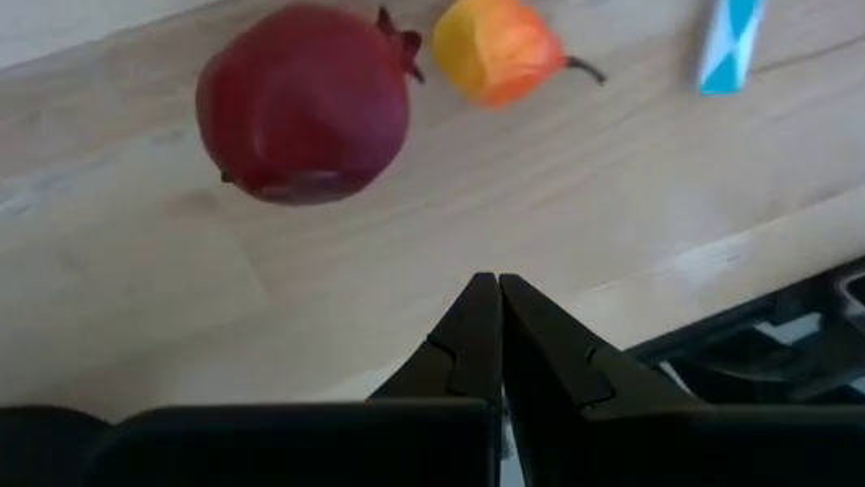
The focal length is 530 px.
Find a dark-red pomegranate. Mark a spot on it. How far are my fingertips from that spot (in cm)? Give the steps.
Where the fingertips would meet: pixel (494, 292), depth ≈ 11.0 cm
Dark-red pomegranate: pixel (302, 91), depth ≈ 10.4 cm
Ahead = object depth − fingertip depth = 10.4 − 11.0 = -0.6 cm
Right of the fingertips ≈ -3.9 cm
Down from the fingertips ≈ -4.1 cm
Total distance = √(ahead² + right² + down²) = √((-0.6)² + (-3.9)² + (-4.1)²) = 5.7 cm
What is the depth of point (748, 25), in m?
0.156
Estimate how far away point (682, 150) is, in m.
0.186
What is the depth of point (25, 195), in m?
0.139
